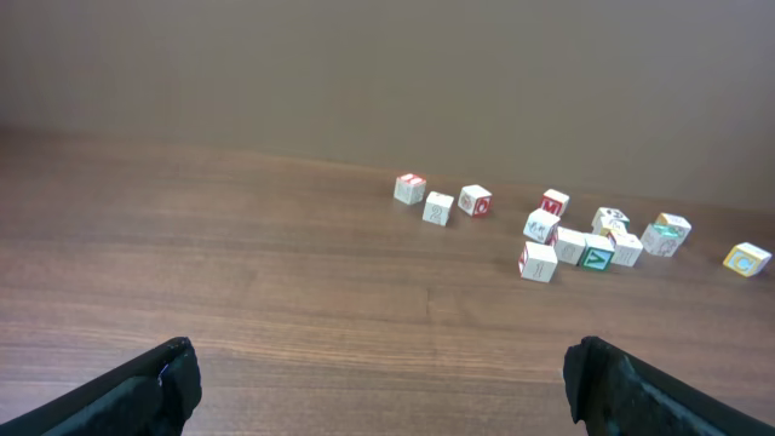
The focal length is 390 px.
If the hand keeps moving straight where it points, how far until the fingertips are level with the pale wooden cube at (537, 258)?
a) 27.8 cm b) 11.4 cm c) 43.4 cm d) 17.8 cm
a) 27.8 cm
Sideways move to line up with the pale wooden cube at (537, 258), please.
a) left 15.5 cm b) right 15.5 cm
b) right 15.5 cm
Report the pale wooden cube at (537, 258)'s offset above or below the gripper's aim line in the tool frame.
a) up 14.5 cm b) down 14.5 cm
b) down 14.5 cm
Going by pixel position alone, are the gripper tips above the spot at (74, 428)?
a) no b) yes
b) yes
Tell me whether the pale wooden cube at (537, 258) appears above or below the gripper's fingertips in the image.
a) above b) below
a) above
